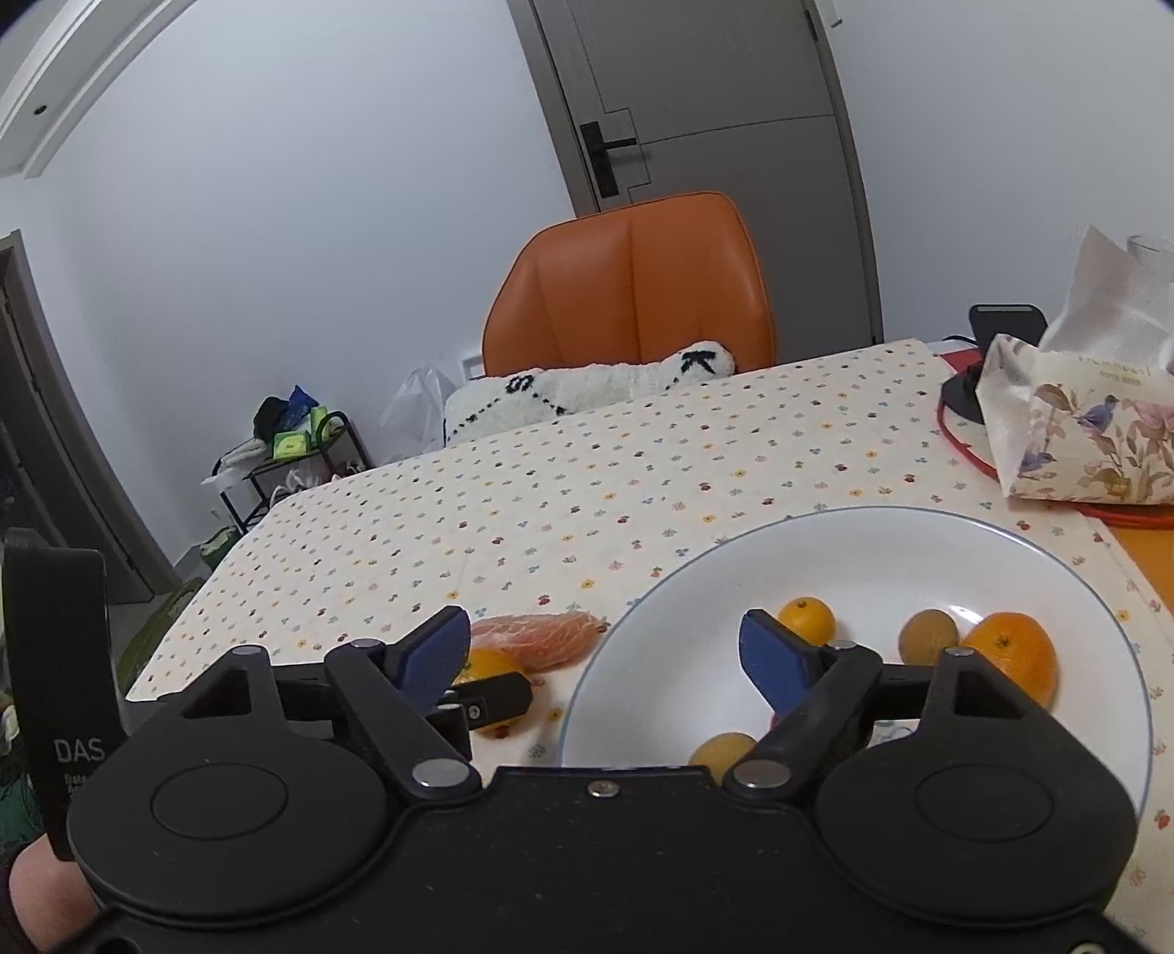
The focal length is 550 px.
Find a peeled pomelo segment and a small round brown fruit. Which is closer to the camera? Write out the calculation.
Peeled pomelo segment: at (544, 641), depth: about 24.8 cm
Small round brown fruit: at (931, 630), depth: about 17.5 cm
Compare the depths: 17.5 < 24.8
Closer: small round brown fruit
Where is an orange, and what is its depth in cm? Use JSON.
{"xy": [1012, 641], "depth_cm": 14.1}
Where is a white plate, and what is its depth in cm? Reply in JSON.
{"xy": [666, 684], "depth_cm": 20.6}
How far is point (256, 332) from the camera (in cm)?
169.1
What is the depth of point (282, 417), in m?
1.73
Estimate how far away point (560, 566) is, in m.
0.32
